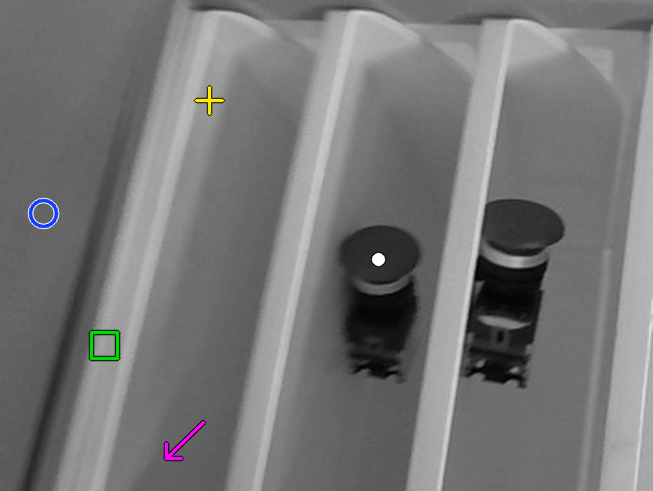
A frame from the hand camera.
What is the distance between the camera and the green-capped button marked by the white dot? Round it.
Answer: 34 cm
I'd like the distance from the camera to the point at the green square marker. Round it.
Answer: 30 cm
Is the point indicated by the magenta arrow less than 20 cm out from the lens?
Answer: No
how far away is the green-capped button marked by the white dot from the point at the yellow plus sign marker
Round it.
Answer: 11 cm
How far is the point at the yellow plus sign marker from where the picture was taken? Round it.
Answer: 34 cm
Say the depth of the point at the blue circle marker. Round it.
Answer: 29 cm
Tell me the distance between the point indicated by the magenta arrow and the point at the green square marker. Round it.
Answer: 7 cm
